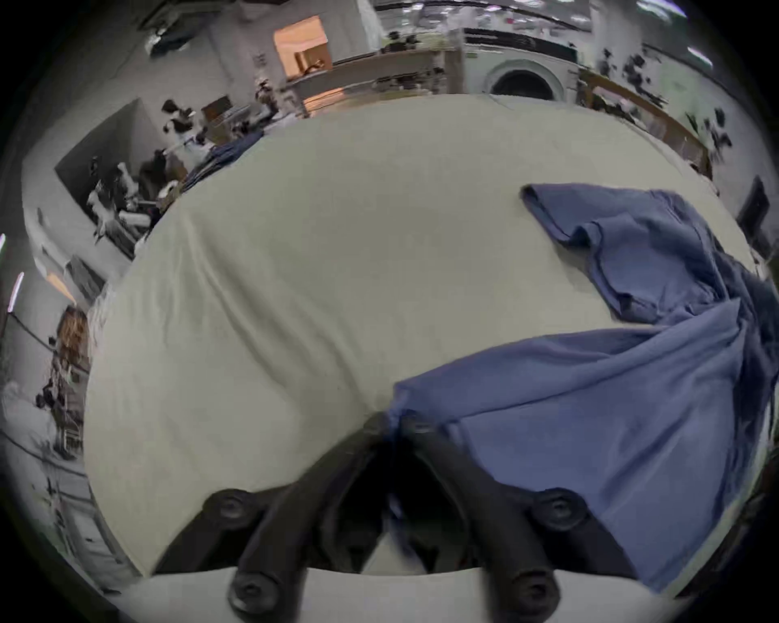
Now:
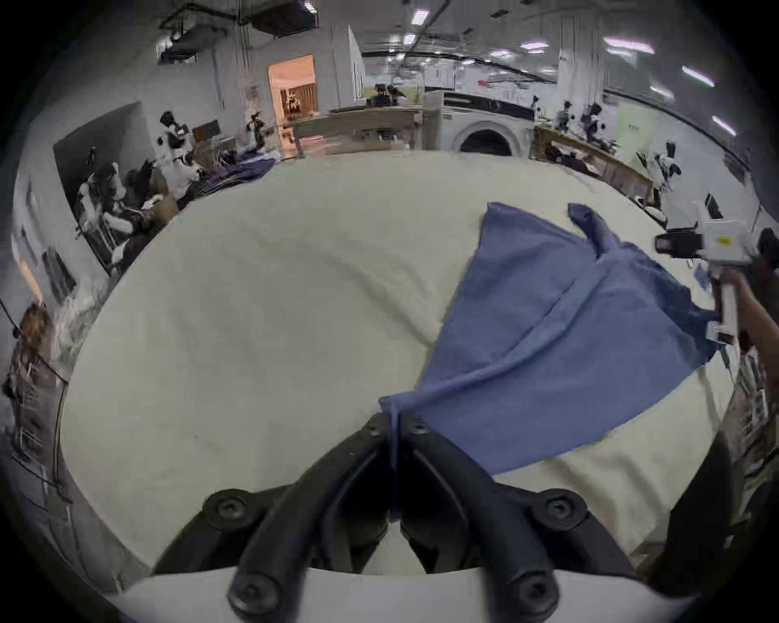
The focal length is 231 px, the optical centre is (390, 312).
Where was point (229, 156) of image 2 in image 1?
[242, 128]
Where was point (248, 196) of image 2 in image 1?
[220, 187]
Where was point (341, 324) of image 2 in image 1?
[232, 423]
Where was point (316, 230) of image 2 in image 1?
[247, 243]
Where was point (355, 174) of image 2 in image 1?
[335, 136]
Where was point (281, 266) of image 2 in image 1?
[201, 309]
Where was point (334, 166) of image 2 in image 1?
[319, 128]
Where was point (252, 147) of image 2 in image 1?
[265, 115]
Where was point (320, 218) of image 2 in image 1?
[259, 219]
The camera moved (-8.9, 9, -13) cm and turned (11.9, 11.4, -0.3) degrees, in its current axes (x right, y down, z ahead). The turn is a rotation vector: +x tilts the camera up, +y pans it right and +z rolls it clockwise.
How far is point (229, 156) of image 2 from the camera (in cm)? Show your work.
In image 1: (242, 128)
Lens distortion: too large to triangulate
Depth by eye ≈ 242.8 cm
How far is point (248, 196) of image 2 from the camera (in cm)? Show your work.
In image 1: (220, 187)
Lens distortion: too large to triangulate
Depth by eye ≈ 47.3 cm
